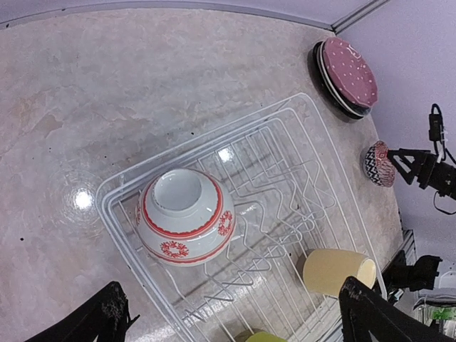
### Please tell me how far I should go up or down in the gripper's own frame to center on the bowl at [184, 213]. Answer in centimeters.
4.3 centimetres down

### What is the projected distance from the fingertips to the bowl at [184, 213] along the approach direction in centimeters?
about 11.9 centimetres

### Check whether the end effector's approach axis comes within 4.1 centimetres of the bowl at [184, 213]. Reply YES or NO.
NO

